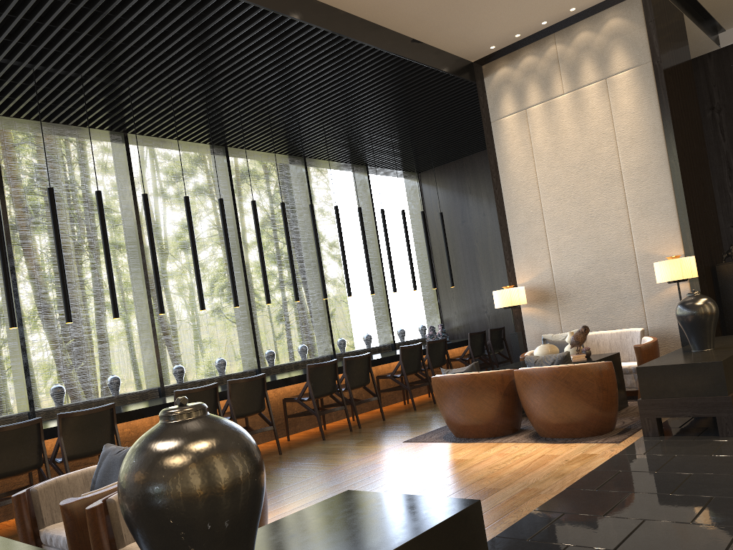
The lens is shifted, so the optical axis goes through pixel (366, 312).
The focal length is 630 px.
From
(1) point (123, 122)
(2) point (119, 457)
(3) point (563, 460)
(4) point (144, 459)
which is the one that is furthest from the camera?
(1) point (123, 122)

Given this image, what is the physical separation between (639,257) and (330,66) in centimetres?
390

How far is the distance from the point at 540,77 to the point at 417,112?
1.86 m

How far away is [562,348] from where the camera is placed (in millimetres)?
6794

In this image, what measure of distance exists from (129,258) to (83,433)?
3.40m

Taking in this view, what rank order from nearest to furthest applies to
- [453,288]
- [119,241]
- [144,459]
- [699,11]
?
[144,459]
[699,11]
[453,288]
[119,241]

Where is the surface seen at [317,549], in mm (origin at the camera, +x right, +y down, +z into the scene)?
(-135, 651, 1741)

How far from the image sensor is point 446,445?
5.52 meters

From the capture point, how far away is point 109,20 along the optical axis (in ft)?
17.2

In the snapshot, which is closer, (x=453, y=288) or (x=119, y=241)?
(x=453, y=288)

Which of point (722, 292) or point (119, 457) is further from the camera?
point (722, 292)

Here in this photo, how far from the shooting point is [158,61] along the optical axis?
6.10 m

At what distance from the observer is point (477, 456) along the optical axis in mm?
4897

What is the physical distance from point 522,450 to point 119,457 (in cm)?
294

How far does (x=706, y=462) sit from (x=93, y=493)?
3390 millimetres

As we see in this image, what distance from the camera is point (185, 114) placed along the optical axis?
746 centimetres

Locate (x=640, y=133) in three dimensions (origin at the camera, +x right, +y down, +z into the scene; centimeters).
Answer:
(288, -188, 667)

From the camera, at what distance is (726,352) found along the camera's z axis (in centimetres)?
470

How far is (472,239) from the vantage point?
457 inches

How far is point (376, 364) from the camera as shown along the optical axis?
8323mm

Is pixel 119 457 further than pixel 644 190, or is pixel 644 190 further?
pixel 644 190

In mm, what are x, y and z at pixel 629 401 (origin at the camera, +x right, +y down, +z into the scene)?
(2592, 875, 6243)

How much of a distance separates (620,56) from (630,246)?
2.02 m
